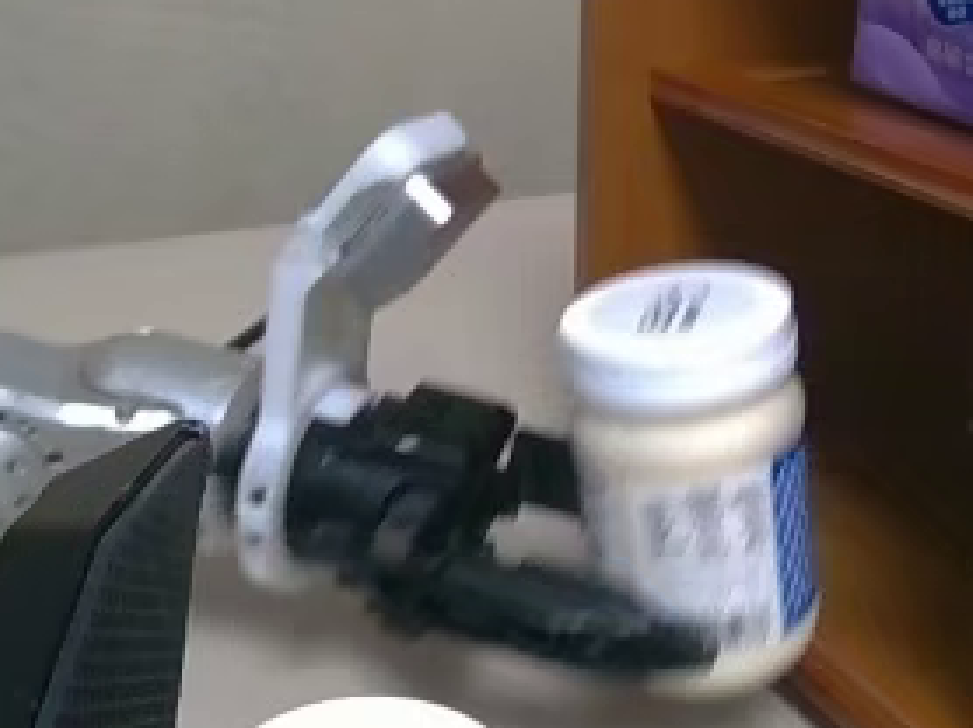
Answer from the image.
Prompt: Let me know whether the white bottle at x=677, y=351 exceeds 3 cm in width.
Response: Yep

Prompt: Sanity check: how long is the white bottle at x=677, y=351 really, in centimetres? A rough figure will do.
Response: 10 cm

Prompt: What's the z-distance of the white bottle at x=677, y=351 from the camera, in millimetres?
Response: 297 mm

